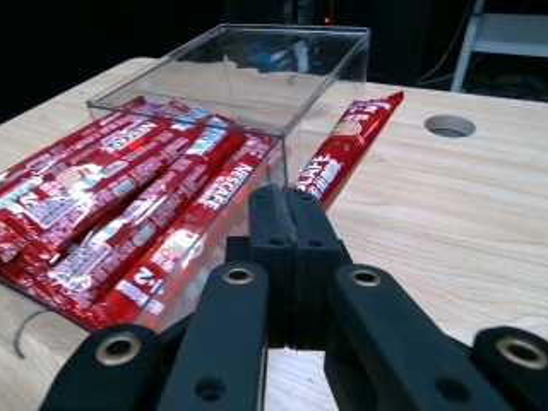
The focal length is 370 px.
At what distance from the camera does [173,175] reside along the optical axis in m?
0.20

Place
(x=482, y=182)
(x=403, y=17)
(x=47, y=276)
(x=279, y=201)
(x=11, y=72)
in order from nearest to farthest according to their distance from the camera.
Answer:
1. (x=279, y=201)
2. (x=47, y=276)
3. (x=482, y=182)
4. (x=11, y=72)
5. (x=403, y=17)

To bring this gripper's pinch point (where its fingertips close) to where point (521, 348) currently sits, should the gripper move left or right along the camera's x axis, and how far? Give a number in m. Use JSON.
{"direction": "right", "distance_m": 0.037}

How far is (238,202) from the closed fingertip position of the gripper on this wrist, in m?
0.09

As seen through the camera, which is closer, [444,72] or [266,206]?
[266,206]

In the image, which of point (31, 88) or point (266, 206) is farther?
point (31, 88)

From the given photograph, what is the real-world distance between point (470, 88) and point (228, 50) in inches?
72.11

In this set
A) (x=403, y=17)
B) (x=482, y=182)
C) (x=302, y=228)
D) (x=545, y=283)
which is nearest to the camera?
(x=302, y=228)

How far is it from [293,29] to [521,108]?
0.28 meters

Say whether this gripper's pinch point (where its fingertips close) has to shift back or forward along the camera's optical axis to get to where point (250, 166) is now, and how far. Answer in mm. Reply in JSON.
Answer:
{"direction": "forward", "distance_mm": 99}

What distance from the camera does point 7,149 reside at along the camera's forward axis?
0.44 m

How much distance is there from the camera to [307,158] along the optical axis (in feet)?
0.83

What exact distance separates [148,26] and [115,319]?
1.43 meters

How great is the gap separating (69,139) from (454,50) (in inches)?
78.77

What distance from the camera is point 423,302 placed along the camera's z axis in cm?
24.7

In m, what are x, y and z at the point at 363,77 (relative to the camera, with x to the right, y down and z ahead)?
(0.082, -0.118, 0.350)

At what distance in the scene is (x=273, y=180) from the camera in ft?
0.73

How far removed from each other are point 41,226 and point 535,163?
396 mm

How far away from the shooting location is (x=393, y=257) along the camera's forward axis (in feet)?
0.91

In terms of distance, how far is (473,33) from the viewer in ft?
5.21

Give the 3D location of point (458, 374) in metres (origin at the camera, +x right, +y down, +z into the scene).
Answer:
(0.025, 0.023, 0.052)

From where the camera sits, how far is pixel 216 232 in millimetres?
183

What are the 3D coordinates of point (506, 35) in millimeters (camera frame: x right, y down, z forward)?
(950, -701, 1589)

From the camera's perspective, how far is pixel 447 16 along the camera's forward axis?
1.76 metres

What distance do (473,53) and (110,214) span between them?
2.07 meters

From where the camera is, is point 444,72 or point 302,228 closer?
point 302,228

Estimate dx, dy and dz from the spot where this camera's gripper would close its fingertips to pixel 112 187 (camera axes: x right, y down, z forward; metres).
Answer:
(-0.082, -0.018, 0.067)
